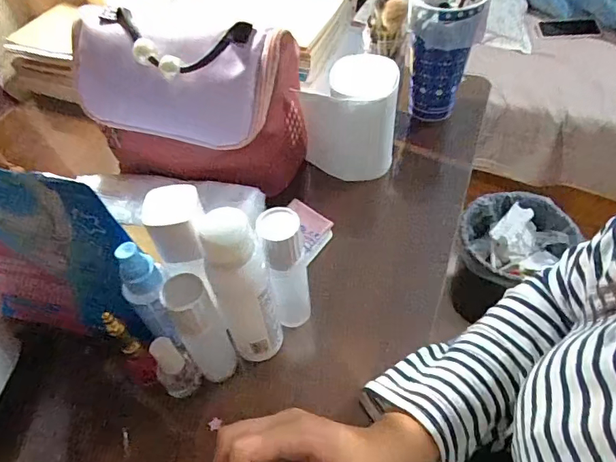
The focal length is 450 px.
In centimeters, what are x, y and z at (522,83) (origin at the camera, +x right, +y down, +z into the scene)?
(55.2, -38.3, 116.5)

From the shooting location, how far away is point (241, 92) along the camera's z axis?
1.448ft

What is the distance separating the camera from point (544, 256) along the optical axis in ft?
3.529

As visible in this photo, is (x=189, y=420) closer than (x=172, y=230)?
No

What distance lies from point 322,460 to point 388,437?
55mm

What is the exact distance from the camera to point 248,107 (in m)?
0.444

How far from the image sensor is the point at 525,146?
46.91 inches

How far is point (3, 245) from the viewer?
1.323 feet

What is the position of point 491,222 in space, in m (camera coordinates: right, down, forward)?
(0.457, -0.022, 1.138)

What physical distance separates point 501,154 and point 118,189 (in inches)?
40.76

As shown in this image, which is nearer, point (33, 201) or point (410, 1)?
point (33, 201)

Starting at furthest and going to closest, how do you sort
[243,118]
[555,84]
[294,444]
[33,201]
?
[555,84]
[243,118]
[33,201]
[294,444]

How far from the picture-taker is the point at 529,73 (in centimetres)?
118.9

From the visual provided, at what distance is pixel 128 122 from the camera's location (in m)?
0.477

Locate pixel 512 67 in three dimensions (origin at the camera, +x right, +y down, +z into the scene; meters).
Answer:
(0.551, -0.444, 1.214)

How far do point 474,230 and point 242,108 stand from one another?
86.6cm

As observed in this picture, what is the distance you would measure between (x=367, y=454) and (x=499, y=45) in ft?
4.080

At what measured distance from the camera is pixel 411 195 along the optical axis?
75.2 cm

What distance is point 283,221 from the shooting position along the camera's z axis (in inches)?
13.64

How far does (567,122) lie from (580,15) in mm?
387

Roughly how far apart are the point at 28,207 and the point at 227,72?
21.8 cm

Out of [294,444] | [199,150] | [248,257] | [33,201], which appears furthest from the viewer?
[199,150]

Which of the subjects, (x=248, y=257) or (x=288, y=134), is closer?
(x=248, y=257)
